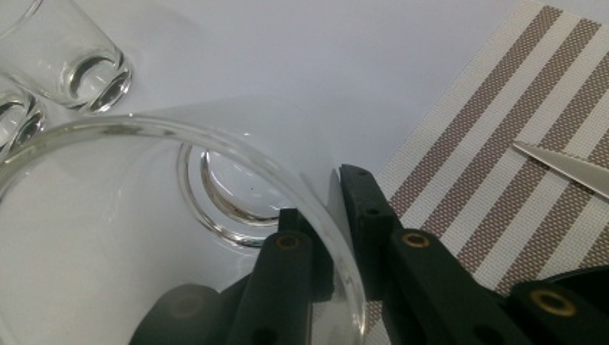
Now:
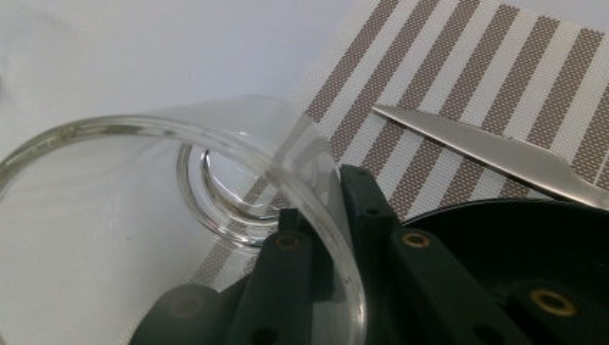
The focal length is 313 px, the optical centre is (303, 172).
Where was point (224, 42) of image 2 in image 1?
[354, 54]
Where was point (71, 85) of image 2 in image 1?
[198, 79]
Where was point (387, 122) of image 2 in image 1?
[528, 158]
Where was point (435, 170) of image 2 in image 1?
[583, 216]
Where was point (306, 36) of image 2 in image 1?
[442, 58]
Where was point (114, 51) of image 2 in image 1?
[241, 50]
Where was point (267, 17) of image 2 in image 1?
[400, 34]
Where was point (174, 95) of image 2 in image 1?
[301, 101]
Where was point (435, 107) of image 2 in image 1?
[584, 151]
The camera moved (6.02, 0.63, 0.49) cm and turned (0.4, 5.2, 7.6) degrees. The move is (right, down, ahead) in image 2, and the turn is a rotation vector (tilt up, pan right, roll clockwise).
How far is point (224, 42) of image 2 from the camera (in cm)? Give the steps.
Match in image 1: (354, 54)
Lens distortion: small
Without the rotation = (354, 54) rotated by (-0.4, -5.2, -7.6) degrees = (310, 54)
Parallax in x = 310 − 224 = 86 px
Pixels from centre = 310 − 303 = 7 px
Depth = (focal length × move right − pixels from centre × move ahead) / parallax = (313 × 6.02 − 7 × 0.49) / 86 = (1884.26 − 3.43) / 86 = 1880.83 / 86 = 21.9 cm
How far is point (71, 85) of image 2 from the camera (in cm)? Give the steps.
Match in image 1: (198, 79)
Lens distortion: small
Without the rotation = (198, 79) rotated by (-0.4, -5.2, -7.6) degrees = (154, 95)
Parallax in x = 154 − 71 = 83 px
Pixels from centre = 154 − 303 = -149 px
Depth = (focal length × move right − pixels from centre × move ahead) / parallax = (313 × 6.02 − (-149) × 0.49) / 83 = (1884.26 − (-73.01)) / 83 = 1957.27 / 83 = 23.6 cm
